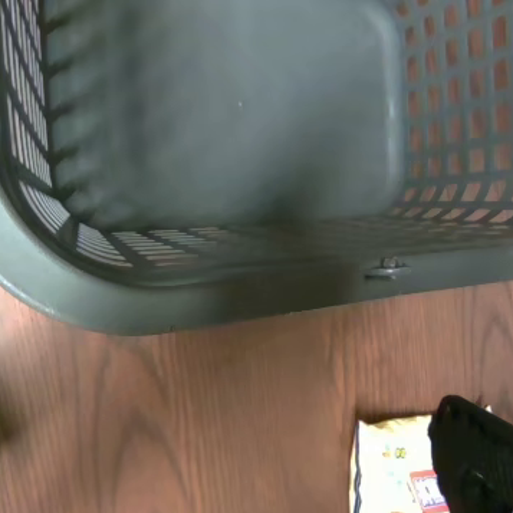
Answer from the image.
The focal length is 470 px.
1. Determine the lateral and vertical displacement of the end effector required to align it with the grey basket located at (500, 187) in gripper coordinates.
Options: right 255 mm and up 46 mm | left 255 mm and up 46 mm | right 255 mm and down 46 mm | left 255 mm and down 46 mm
right 255 mm and down 46 mm
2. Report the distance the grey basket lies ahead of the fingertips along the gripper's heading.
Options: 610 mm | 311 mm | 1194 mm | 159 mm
311 mm
